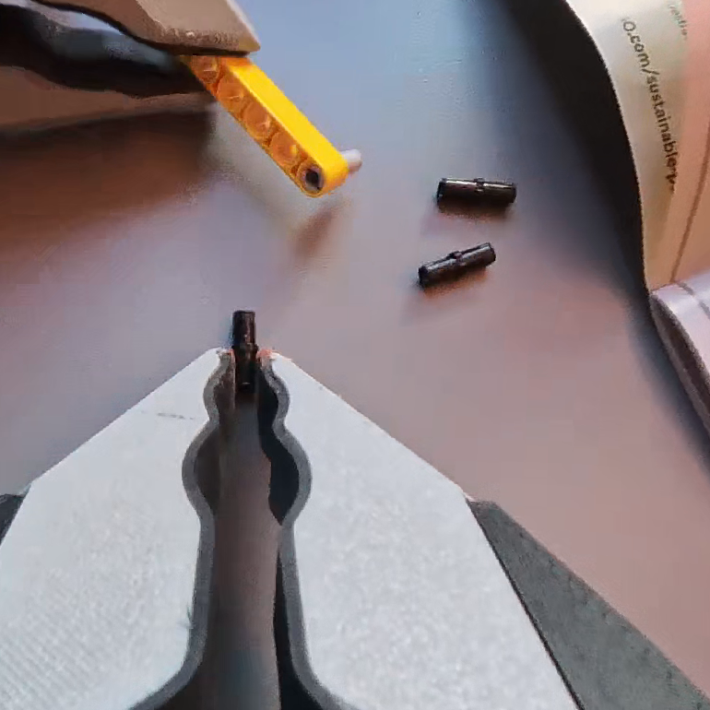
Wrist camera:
camera distance: the spot at pixel column 469, row 530 less than the spot at pixel column 167, row 203? Reply YES or NO.

YES.

Say how far the spot at pixel column 167, row 203 is from the spot at pixel column 430, row 454. Give it in centimetres.

8 cm.

Compute the depth of the spot at pixel column 363, row 546 in camera coordinates. Give it in centimetres.

9 cm.

Tell me the distance from the viewpoint to the spot at pixel column 260, row 208. Give it in centimetres.

16 cm.

Could you estimate how far the spot at pixel column 430, row 454 is from the camera? Give it in centimetres.

16 cm.

